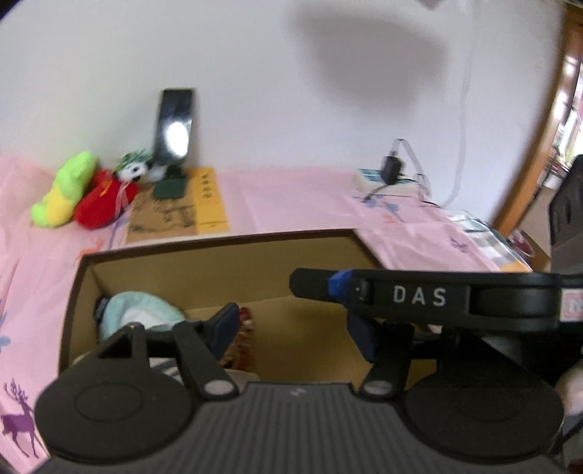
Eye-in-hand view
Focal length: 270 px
<question>Looking at this photo, what's the depth of the dark phone at [175, 124] (inches)? A rough figure will do.</question>
<answer>18</answer>
<question>Find which of the white wall at [292, 91] and the point at [133, 434] lies farther from the camera.</question>
<answer>white wall at [292, 91]</answer>
<question>Depth-wise, which is further back, the black charger at [392, 171] or the pale mint round plush at [140, 310]?</question>
<answer>black charger</answer>
<question>Work out how far the pink cloth at [292, 197] is from the camera's viewpoint. (Unit: inches) A rough figure will do.</question>
<answer>22</answer>
<question>Which one is more distant from the lens: the cardboard box at [219, 255] or the point at [382, 48]?</question>
<answer>point at [382, 48]</answer>
<question>What distance separates the point at [329, 20] from the camera (inches)? A rough figure will do.</question>
<answer>17</answer>
<question>Looking at this photo, what's the depth of the point at [501, 197] (inches)? A rough figure will do.</question>
<answer>46</answer>
<question>If I drew a straight line from the pink cloth at [292, 197] to the pale mint round plush at [140, 310], how long would it be (inches)? A rough figure will do.</question>
<answer>15</answer>
